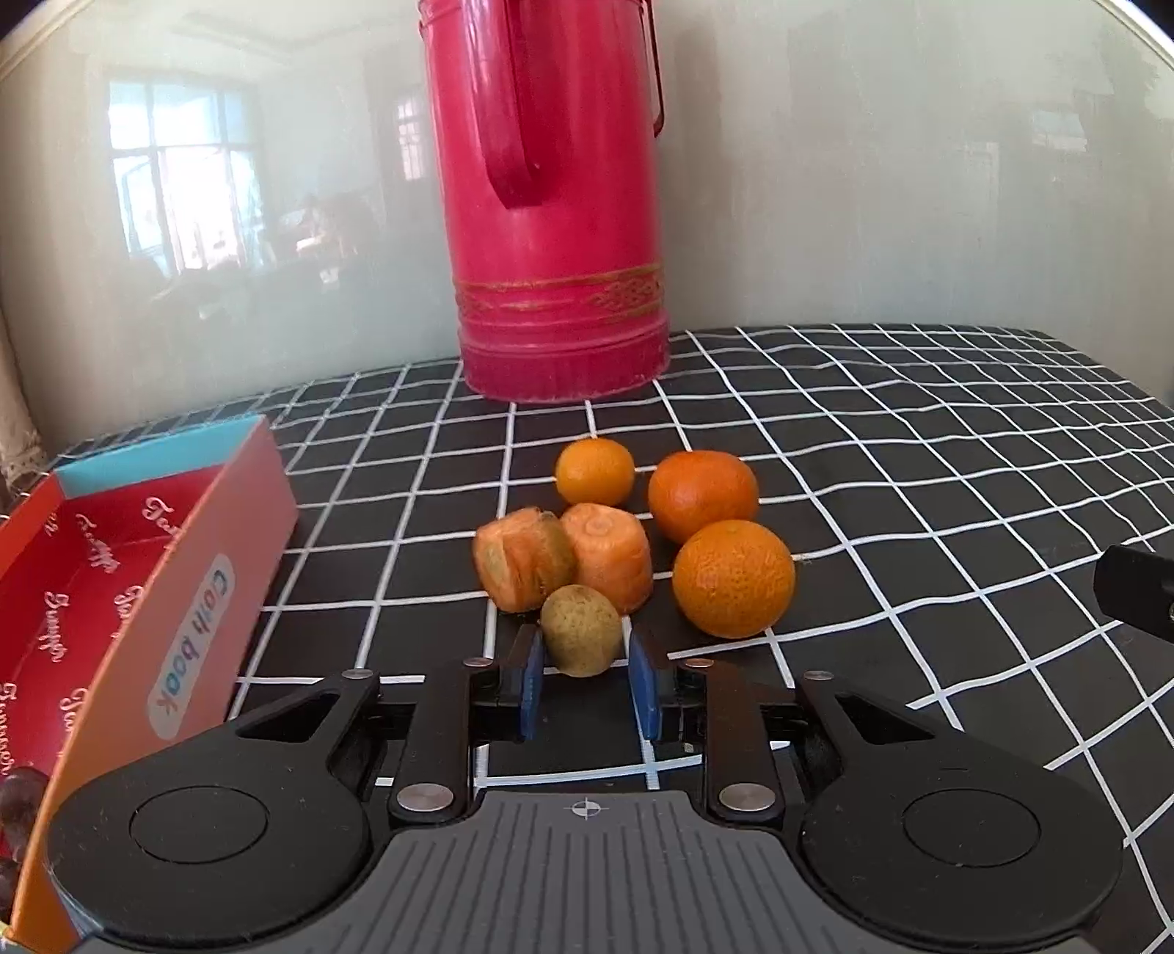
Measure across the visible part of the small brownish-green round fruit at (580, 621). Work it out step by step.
Physical span: about 2.6 cm
Edges: (569, 584), (596, 674)
Span in pixels = sqrt((596 - 569)^2 + (674 - 584)^2) = 94 px
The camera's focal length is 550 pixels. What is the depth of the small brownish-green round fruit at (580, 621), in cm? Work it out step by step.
Depth = focal length * physical span / span in pixels = 550 * 2.6 / 94 = 15.2 cm
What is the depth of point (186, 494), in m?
0.226
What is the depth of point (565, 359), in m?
0.316
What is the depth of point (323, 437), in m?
0.323
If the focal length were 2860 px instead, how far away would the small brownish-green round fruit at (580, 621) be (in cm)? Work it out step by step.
Depth = focal length * physical span / span in pixels = 2860 * 2.6 / 94 = 79.1 cm
